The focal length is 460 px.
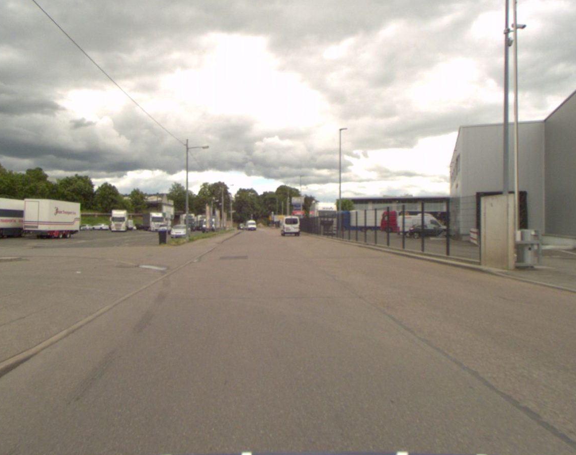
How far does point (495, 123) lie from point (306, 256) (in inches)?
1006

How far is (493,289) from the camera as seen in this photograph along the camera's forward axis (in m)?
11.2

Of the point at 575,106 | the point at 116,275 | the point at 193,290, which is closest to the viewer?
the point at 193,290

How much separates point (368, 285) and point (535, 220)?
104 ft

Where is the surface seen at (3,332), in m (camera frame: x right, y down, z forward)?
(-4.28, 1.57, 6.53)

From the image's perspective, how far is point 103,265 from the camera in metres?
16.9

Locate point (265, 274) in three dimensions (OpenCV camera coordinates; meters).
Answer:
(-0.79, 1.45, 14.48)

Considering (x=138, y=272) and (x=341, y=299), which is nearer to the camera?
(x=341, y=299)

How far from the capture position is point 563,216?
33229 mm

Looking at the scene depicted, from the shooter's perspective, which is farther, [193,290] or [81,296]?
[193,290]

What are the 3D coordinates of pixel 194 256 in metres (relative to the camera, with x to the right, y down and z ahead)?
(-4.76, 1.45, 22.37)

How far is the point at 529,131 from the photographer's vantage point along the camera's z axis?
3833 centimetres

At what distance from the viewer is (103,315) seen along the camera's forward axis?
8.23 metres

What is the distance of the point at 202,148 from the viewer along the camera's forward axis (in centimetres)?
3646

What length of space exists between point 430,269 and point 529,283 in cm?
398

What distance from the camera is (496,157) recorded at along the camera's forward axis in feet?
128

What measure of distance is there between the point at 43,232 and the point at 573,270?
44208 mm

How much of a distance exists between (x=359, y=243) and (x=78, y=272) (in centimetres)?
2016

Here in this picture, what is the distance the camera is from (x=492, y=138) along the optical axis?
128 feet

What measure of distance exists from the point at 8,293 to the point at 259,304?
5.95 metres

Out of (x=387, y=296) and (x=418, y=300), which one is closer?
(x=418, y=300)

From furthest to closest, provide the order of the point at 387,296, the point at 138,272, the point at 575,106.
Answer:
the point at 575,106 > the point at 138,272 > the point at 387,296

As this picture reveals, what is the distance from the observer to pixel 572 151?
3119 cm
